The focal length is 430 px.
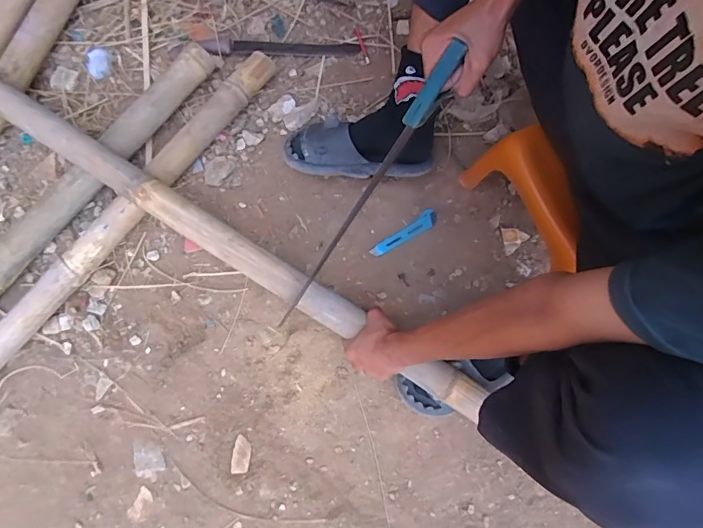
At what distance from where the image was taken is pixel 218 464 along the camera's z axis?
754mm

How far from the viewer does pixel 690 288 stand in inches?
10.63

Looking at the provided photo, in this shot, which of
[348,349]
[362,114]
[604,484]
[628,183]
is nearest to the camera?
[604,484]

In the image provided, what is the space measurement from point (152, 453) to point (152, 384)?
11.8 centimetres

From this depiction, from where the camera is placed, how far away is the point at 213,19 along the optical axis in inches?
36.99

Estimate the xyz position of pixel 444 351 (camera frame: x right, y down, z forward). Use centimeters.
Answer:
(11.8, 11.1, 54.3)

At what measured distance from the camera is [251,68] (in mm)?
866

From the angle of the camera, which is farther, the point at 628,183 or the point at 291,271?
the point at 291,271

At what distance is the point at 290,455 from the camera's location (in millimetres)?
757

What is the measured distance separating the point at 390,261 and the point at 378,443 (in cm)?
33.5

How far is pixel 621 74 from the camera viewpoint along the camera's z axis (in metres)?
0.337

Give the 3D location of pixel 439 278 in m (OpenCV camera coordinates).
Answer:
(0.172, 0.029, 0.838)

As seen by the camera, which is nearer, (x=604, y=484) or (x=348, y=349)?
(x=604, y=484)

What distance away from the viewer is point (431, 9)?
0.660 meters

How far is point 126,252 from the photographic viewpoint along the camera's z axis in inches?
32.51

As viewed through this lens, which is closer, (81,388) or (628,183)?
(628,183)

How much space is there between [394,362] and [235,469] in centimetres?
35.6

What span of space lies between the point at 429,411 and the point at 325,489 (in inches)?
8.90

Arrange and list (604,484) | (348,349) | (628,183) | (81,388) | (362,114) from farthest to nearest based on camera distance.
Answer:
(362,114), (81,388), (348,349), (628,183), (604,484)

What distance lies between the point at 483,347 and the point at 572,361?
4.60 inches

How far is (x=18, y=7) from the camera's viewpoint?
843 mm

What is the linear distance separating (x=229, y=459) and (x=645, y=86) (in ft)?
2.549

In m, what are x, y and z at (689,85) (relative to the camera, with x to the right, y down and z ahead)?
(0.223, -0.118, 0.283)
